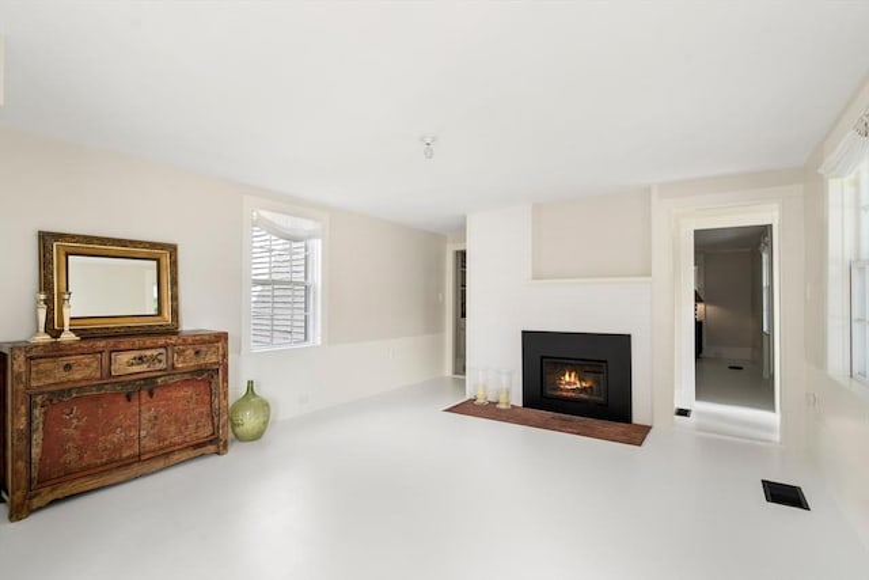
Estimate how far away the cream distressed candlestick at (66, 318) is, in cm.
270.1
